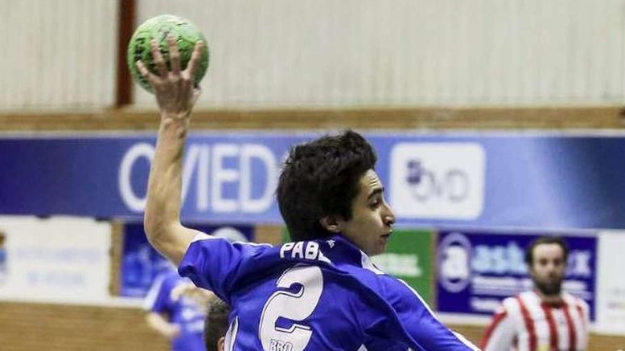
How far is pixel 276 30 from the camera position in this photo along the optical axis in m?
13.2

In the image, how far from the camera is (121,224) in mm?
13838

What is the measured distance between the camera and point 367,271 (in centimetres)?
358

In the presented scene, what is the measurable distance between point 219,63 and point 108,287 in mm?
2727

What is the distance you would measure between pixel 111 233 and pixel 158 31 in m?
10.3

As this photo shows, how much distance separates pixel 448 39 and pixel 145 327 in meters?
4.44

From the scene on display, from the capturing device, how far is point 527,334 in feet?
27.6

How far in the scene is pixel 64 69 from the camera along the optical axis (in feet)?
47.5

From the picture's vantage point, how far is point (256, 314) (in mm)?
3674

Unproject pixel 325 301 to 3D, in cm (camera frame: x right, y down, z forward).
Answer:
(4, 35, 356)

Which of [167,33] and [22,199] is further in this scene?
[22,199]

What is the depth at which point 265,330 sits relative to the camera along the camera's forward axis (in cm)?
364

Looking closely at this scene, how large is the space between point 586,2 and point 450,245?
99.4 inches

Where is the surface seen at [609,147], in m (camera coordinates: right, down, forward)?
(2.58, -0.24, 11.18)

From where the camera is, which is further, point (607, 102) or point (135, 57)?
point (607, 102)

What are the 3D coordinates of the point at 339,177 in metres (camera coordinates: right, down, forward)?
(0.08, 0.01, 3.55)

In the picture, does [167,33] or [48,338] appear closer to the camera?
[167,33]

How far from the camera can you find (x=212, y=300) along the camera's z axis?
476 cm

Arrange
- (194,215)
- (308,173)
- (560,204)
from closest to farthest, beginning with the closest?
(308,173) < (560,204) < (194,215)

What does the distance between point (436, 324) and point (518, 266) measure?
8209 mm

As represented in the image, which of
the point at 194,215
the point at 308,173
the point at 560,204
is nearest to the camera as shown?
the point at 308,173

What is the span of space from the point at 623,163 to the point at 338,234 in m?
7.93

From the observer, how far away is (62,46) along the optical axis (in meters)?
14.5
